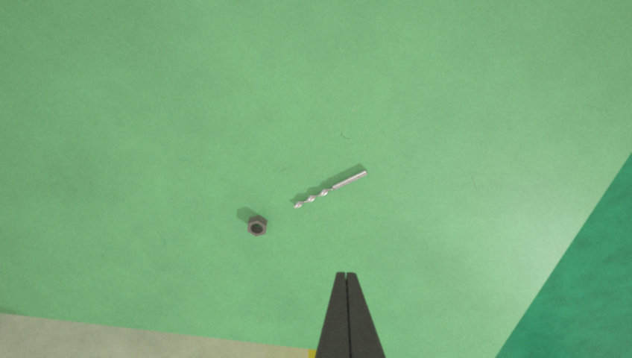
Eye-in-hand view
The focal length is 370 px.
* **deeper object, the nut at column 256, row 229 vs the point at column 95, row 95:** The nut at column 256, row 229.
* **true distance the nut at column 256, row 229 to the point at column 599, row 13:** 234 mm.
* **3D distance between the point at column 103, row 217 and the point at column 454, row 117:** 251 mm.
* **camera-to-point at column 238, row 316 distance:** 320 mm.
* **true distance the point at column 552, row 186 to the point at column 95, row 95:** 289 mm.
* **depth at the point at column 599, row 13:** 183 mm.
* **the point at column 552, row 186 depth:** 237 mm.
